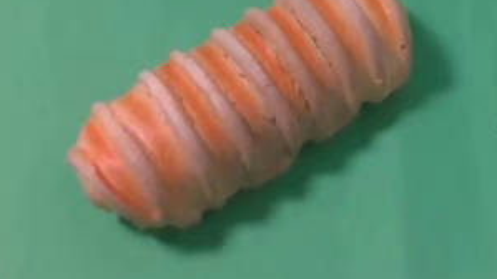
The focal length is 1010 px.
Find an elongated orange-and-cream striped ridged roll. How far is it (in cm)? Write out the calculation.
Position in the image: (243, 100)
Endpoints: (86, 193), (404, 13)
Size in pixels = sqrt((404 - 86)^2 + (193 - 13)^2) = 365 px
True size: about 14.1 cm
Distance from the camera = focal length * true size / size in pixels = 1010 * 14.1 / 365 = 39.0 cm
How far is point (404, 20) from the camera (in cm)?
41.2
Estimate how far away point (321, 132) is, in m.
0.402
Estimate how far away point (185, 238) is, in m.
0.394
